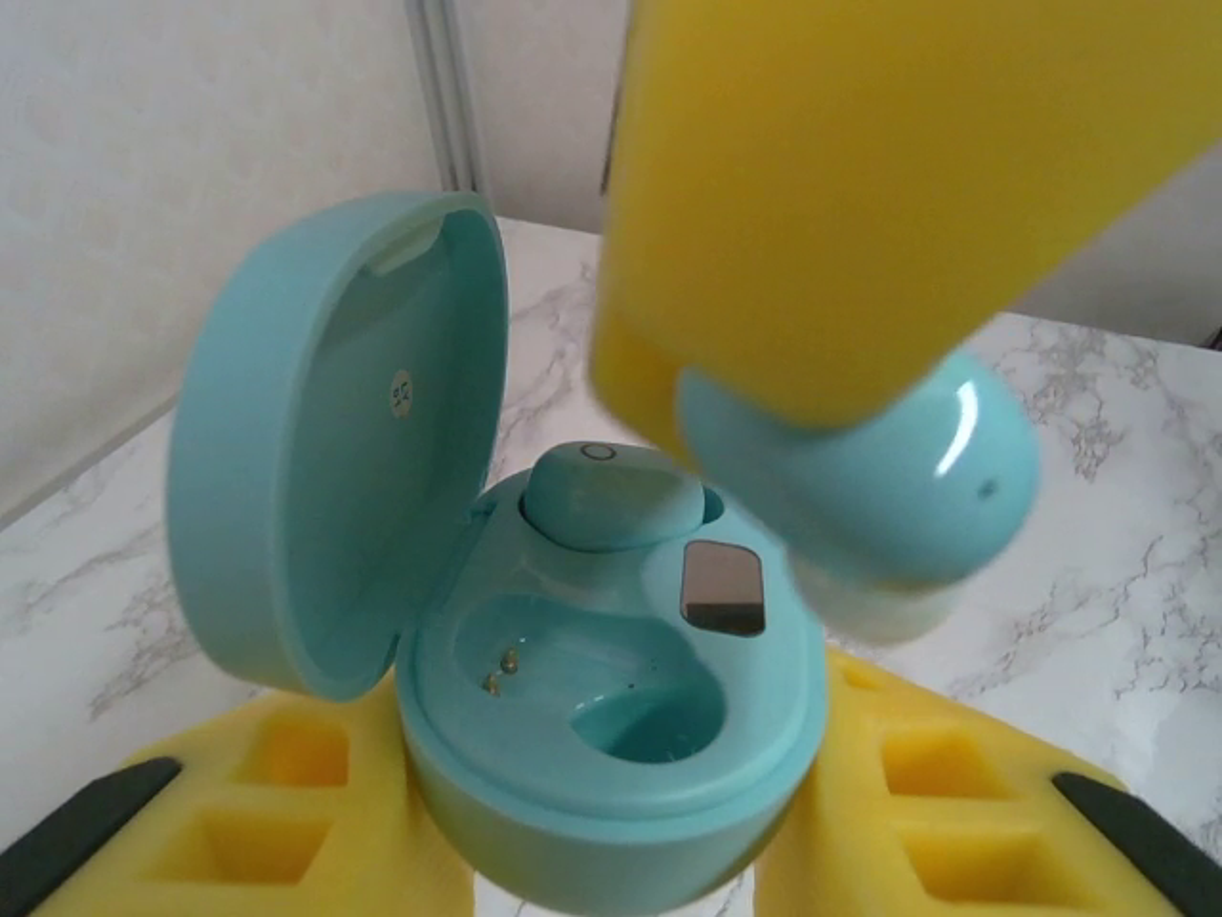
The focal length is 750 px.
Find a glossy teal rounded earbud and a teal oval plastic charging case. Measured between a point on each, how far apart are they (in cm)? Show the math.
Glossy teal rounded earbud: at (879, 480), depth ≈ 3.9 cm
Teal oval plastic charging case: at (611, 767), depth ≈ 5.5 cm
Offset in the image plane ≈ 2.6 cm
Depth offset = 5.5 - 3.9 = 1.6 cm
Distance = √(offset in the image plane² + depth offset²) = √(2.6² + 1.6²) = 3.1 cm
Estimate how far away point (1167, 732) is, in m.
0.334
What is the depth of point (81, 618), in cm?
41.1
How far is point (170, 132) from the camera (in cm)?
52.7
